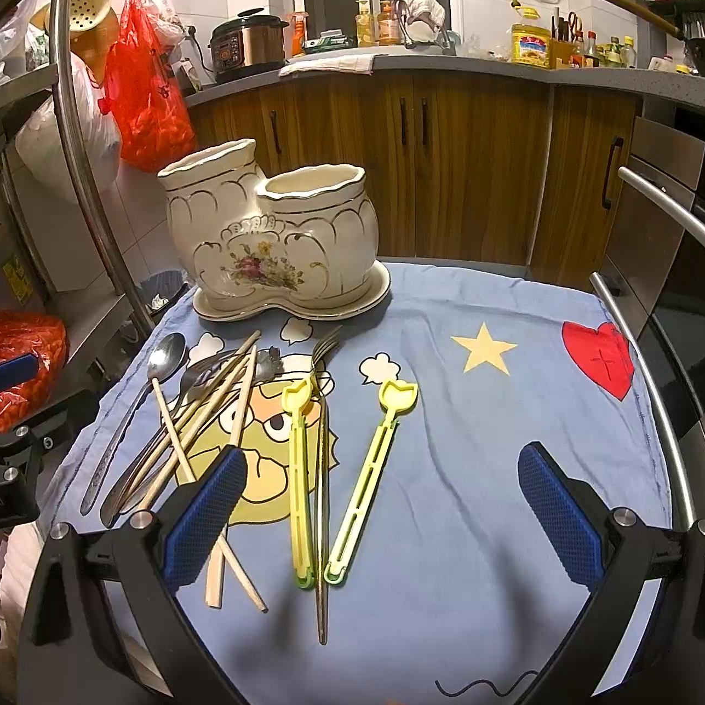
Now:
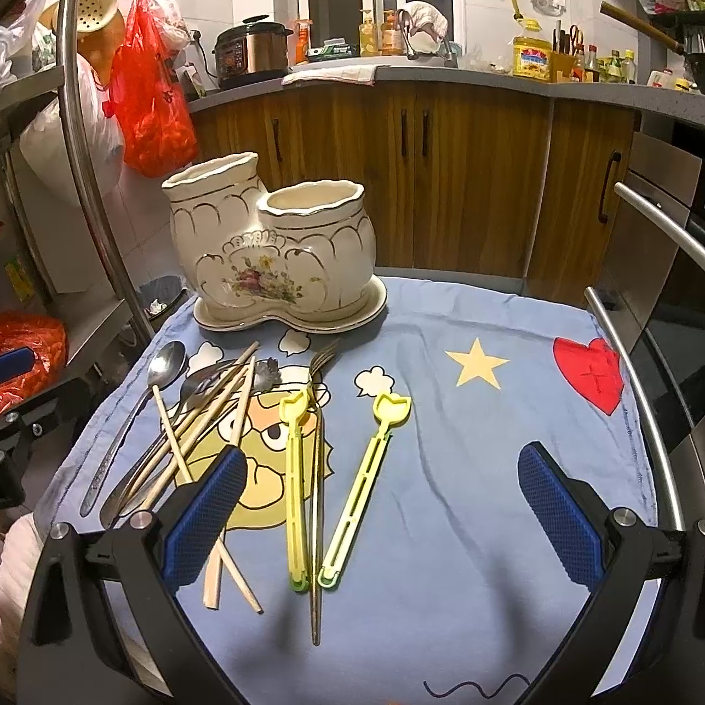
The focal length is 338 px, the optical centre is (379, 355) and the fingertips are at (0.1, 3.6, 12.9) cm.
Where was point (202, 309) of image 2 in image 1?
[202, 300]
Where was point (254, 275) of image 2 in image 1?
[253, 262]
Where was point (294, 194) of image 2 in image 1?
[294, 179]
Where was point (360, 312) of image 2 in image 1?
[363, 298]
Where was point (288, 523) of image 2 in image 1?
[293, 517]
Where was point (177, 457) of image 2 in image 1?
[177, 451]
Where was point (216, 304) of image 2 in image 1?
[215, 294]
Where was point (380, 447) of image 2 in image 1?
[387, 436]
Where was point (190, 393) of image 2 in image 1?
[190, 385]
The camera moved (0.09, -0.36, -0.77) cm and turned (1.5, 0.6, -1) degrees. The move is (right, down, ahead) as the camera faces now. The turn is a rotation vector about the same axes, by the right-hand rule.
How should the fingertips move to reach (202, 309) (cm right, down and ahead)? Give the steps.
Same point in image 1: (202, 300)
Lens distortion: too large to triangulate
Depth by eye ≈ 29.2 cm
Right of the camera ≈ -17.0 cm
Down from the camera ≈ -4.5 cm
From the fingertips = (right, down, depth) - fingertips = (-17.0, -4.5, 29.2) - (0.1, 3.6, 12.9) = (-17.1, -8.1, 16.3) cm
Between the fingers? no
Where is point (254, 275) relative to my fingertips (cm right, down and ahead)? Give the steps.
Same point in image 1: (253, 262)
Lens distortion: small
Corrected for the turn = (253, 262) rotated by (-1.5, -0.6, 1) degrees = (251, 269)
Shift in y = 269 - 275 = -6 px, too small to triangulate
Depth by eye ≈ 24.4 cm
Right of the camera ≈ -9.7 cm
Down from the camera ≈ -6.3 cm
From the fingertips = (right, down, depth) - fingertips = (-9.7, -6.3, 24.4) - (0.1, 3.6, 12.9) = (-9.8, -9.9, 11.5) cm
Between the fingers? no
